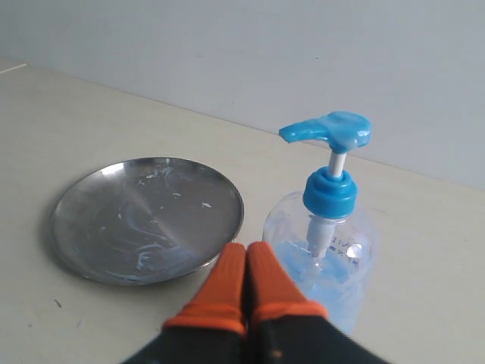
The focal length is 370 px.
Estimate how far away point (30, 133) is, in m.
0.705
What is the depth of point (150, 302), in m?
0.423
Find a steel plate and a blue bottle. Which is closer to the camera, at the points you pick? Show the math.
Steel plate: pixel (145, 218), depth ≈ 53.1 cm
Blue bottle: pixel (325, 250), depth ≈ 26.2 cm
Comparison: 26.2 < 53.1
Answer: blue bottle
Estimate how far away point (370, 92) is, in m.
0.628
